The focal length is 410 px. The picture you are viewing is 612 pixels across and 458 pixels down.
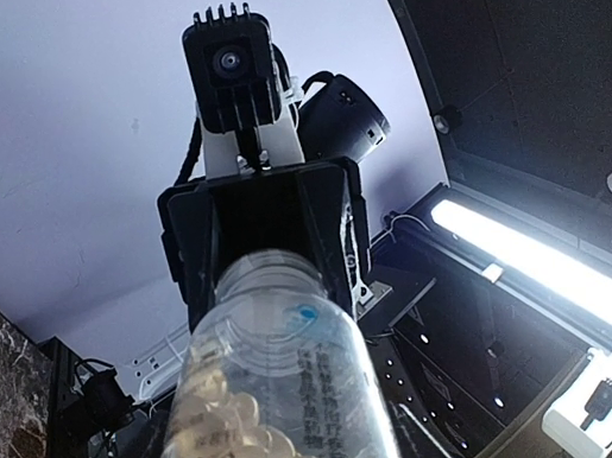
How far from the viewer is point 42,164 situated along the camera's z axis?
1.867 ft

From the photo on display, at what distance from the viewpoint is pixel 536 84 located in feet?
8.099

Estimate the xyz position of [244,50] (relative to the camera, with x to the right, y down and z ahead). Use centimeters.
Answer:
(-2.5, -7.5, 15.8)

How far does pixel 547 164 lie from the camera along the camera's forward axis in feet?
9.104

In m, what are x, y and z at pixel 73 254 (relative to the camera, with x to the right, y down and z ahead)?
(-0.417, 0.049, 0.650)

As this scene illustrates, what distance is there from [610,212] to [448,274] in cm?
202.4

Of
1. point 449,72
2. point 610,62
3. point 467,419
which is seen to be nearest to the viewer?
point 610,62

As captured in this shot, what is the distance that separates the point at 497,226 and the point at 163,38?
0.660m

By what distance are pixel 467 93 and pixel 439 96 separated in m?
0.279

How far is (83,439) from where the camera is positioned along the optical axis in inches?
20.17

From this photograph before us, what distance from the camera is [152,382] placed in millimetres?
512

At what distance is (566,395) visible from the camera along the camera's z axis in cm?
44.1

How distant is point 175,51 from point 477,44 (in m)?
2.781

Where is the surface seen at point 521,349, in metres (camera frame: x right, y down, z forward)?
(2.388, 1.333, 3.963)

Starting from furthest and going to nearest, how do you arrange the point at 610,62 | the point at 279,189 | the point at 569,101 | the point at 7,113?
the point at 569,101 > the point at 610,62 > the point at 7,113 > the point at 279,189

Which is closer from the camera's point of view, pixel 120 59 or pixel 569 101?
pixel 120 59

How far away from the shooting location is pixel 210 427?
0.220ft

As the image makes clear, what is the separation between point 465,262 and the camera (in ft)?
2.391

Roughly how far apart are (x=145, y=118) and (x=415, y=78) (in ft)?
1.863

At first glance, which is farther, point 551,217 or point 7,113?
point 551,217

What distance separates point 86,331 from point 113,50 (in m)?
0.537

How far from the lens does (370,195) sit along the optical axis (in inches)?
35.19

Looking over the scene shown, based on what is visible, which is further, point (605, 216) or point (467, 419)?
point (467, 419)
